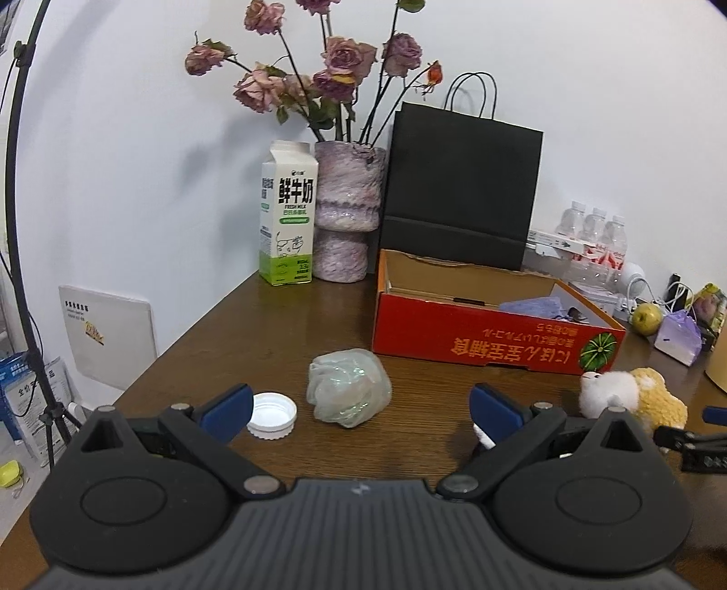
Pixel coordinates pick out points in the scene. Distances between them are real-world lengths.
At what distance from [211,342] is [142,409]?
0.13 metres

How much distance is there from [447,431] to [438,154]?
1.399ft

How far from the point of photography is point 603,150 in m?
0.55

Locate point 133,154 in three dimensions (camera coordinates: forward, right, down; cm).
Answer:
(62.1, -54.6, -35.4)

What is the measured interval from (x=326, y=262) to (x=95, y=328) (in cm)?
78.0

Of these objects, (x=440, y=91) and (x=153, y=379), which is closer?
(x=153, y=379)

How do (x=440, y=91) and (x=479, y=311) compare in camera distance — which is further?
(x=440, y=91)

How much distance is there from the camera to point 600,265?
0.59 m

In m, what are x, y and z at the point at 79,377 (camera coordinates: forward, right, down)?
(0.870, -0.998, 0.265)

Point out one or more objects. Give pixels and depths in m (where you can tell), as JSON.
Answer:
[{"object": "red box", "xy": [491, 345], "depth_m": 0.350}, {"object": "crumpled clear plastic bag", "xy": [348, 388]}, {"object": "white cap", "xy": [271, 415], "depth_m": 0.231}]

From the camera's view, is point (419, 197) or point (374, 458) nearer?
point (374, 458)

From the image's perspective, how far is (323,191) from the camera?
20.49 inches

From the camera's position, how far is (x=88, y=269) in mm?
732

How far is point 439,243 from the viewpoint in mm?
547

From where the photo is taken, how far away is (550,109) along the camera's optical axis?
1.768ft

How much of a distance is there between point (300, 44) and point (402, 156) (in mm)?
344

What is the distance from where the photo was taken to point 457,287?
0.56 metres

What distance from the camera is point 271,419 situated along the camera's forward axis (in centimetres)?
22.8
